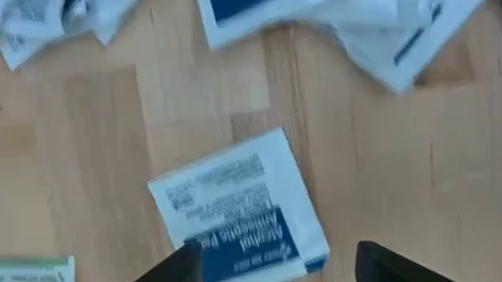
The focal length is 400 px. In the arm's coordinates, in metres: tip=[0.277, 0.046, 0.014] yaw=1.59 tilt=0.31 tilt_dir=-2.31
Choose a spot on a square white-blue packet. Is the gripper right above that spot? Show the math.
Square white-blue packet: pixel (242, 216)
Going straight down, the gripper lands at: (297, 241)
Error right in the picture ≈ -0.019 m
Error up in the picture ≈ 0.007 m
Picture right, in the arm's axes = (cos(yaw), sin(yaw)) = (cos(1.59), sin(1.59)) = (-0.019, 1.000)
Picture up, in the arm's axes = (-sin(yaw), cos(yaw)) = (-1.000, -0.019)
Move = error right · picture right + error up · picture up = -0.019 · (-0.019, 1.000) + 0.007 · (-1.000, -0.019) = (-0.007, -0.019) m
Target = tip + move = (0.277, 0.046) + (-0.007, -0.019) = (0.270, 0.027) m
Length of the move = √((-0.007)² + (-0.019)²) = 0.02025 m
Lined up (within 0.02 m)? 0.02025 ≥ 0.02, so no
